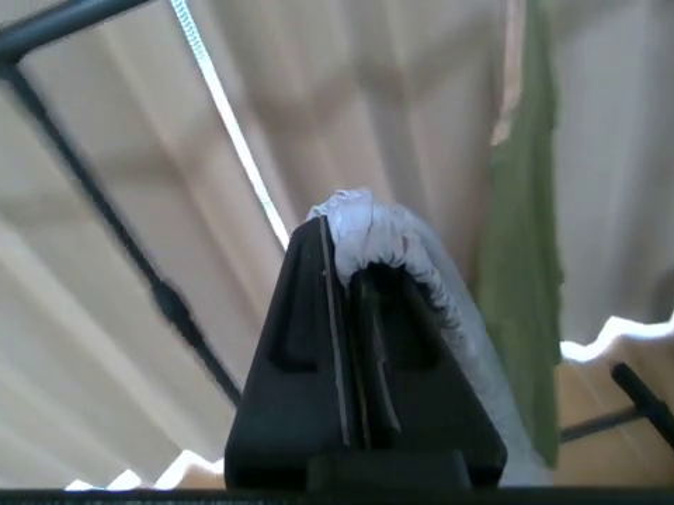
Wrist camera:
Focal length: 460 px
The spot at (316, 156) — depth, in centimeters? 65cm
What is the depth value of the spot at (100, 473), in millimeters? 1046mm
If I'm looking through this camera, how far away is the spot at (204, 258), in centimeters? 73cm
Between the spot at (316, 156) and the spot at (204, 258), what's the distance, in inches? 10in
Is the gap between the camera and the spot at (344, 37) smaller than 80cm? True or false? true
